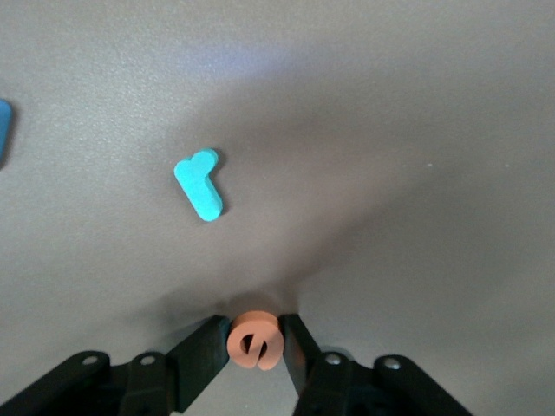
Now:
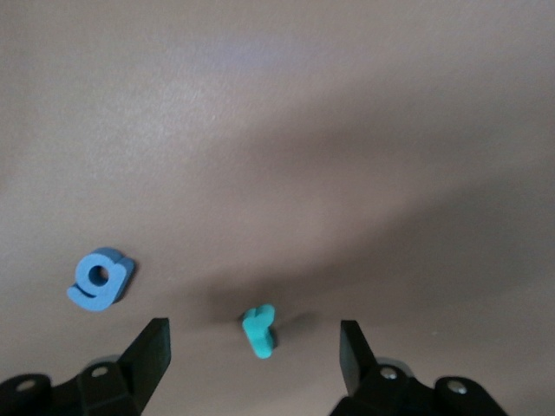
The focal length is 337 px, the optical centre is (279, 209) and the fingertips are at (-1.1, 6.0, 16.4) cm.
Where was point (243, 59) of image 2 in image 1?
out of view
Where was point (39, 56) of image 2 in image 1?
out of view
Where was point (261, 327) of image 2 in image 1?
[199, 173]
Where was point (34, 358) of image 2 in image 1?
out of view
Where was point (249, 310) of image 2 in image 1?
[182, 159]
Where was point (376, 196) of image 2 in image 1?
out of view
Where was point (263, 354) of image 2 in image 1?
[208, 213]
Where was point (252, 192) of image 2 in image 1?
out of view
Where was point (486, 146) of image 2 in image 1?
out of view
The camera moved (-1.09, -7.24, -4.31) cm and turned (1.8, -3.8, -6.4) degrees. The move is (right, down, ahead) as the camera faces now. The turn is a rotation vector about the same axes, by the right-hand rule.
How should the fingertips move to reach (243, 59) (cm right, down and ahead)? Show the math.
In image 1: out of view, so can't triangulate
Depth ~ 14.7 cm
Right of the camera = (x - centre x) * depth / focal length = (243 - 279) * 14.7 / 337 = -1.6 cm
Down from the camera = (y - centre y) * depth / focal length = (59 - 209) * 14.7 / 337 = -6.5 cm
Offset = (right, down, depth) - fingertips = (-1.6, -6.5, 14.7) - (-1.1, 6.0, 16.4) = (-0.5, -12.5, -1.7) cm
Between the fingers? no
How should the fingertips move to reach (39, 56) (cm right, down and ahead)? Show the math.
In image 1: out of view, so can't triangulate
Depth ~ 15.0 cm
Right of the camera = (x - centre x) * depth / focal length = (39 - 279) * 15.0 / 337 = -10.7 cm
Down from the camera = (y - centre y) * depth / focal length = (56 - 209) * 15.0 / 337 = -6.8 cm
Offset = (right, down, depth) - fingertips = (-10.7, -6.8, 15.0) - (-1.1, 6.0, 16.4) = (-9.6, -12.8, -1.4) cm
Between the fingers? no
